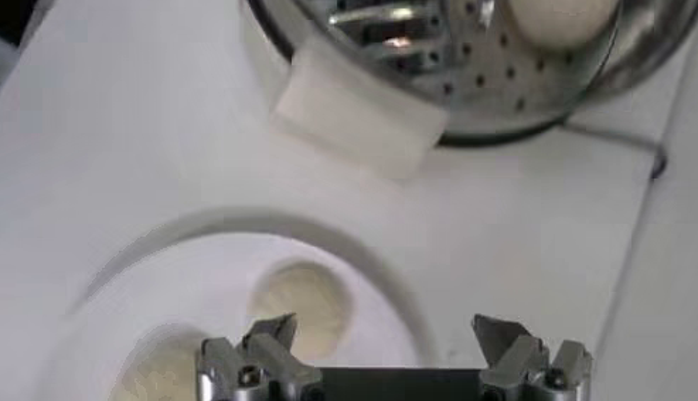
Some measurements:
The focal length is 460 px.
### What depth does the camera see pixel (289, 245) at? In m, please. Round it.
0.38 meters.

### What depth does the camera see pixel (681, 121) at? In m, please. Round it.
0.51 meters.

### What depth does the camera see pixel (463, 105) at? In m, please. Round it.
0.30 meters.

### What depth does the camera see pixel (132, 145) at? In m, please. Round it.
0.40 meters.

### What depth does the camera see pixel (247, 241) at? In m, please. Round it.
0.38 meters.

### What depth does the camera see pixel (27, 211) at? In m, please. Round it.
0.38 meters.

